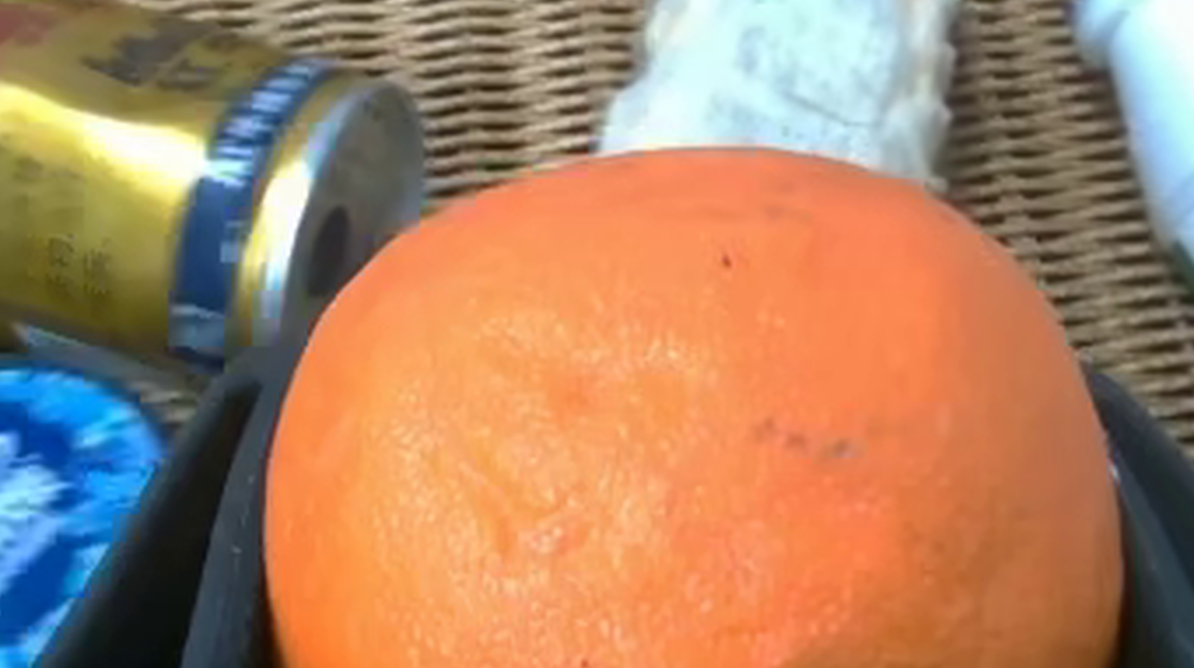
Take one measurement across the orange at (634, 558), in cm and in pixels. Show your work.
True span ~ 6.0 cm
Endpoints: (277, 618), (1106, 480)
Apparent span = sqrt((1106 - 277)**2 + (618 - 480)**2) = 840 px
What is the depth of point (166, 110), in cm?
18.3
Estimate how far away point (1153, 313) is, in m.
0.239
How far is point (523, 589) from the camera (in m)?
0.072
